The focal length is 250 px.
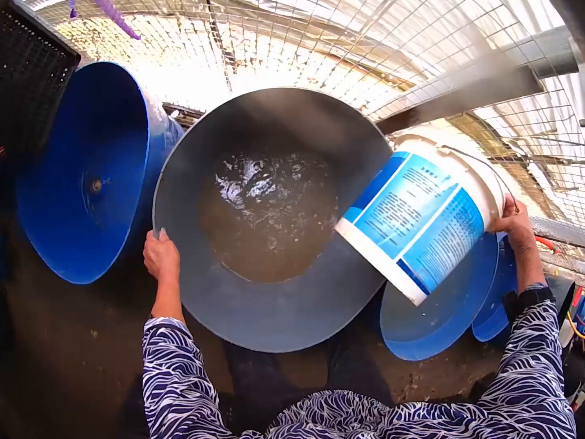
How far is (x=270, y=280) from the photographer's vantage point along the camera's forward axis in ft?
3.145

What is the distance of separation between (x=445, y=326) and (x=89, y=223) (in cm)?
148.8

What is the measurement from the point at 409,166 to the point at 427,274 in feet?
0.588

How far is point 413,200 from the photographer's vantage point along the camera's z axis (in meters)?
0.356

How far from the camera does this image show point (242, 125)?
2.788 feet

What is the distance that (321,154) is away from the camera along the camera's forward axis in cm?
90.5

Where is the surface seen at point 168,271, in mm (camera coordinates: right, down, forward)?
(-223, 92, 402)

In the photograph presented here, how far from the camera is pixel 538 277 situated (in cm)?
25.2

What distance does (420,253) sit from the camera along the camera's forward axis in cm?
34.3

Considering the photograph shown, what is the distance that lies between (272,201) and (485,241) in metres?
0.912

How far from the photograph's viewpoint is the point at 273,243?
896 millimetres

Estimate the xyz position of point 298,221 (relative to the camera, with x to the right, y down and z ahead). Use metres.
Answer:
(0.021, 0.006, 0.907)

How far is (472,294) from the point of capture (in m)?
0.827

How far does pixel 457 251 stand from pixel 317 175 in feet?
2.067

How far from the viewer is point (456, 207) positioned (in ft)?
1.083

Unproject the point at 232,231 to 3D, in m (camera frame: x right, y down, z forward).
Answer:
(-0.219, 0.044, 0.889)

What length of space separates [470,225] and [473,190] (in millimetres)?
60

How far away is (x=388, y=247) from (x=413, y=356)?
1.890ft

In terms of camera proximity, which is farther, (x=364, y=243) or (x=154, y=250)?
(x=154, y=250)
